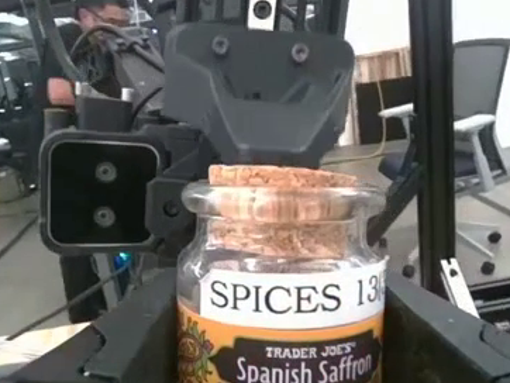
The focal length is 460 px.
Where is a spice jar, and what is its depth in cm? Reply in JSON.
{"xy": [283, 310], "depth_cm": 7.2}
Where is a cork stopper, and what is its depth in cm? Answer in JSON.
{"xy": [283, 176], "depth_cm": 7.6}
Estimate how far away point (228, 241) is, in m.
0.076
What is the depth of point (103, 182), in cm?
17.9
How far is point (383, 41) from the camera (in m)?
4.536
